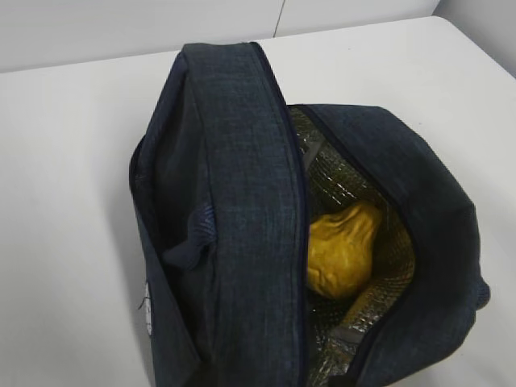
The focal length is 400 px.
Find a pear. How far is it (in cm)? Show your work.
Position in the image: (342, 248)
Edges: (330, 298), (350, 206)
Apparent size = sqrt((350 - 330)^2 + (298 - 206)^2) = 94 px
True size ≈ 8.1 cm
Depth = focal length * true size / apparent size = 400 * 8.1 / 94 = 34.5 cm
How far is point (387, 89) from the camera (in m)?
0.545
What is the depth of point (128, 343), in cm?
31.1
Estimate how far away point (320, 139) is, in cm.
36.5
